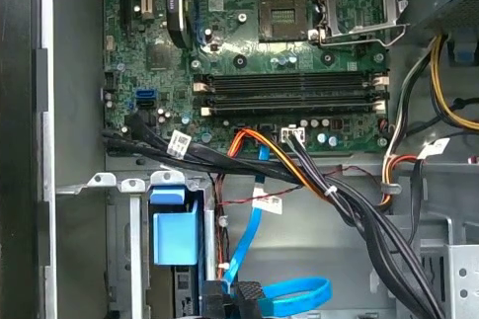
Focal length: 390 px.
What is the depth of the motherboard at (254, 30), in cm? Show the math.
Physical size ≈ 23.4 cm
Edge pixels: (104, 30), (381, 30)
Size in pixels = 381 - 104 = 277 px
Depth = focal length · physical size / size in pixels = 390 · 23.4 / 277 = 32.9 cm
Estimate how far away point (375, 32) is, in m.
0.321
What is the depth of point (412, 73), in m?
0.324
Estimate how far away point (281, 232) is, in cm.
35.1
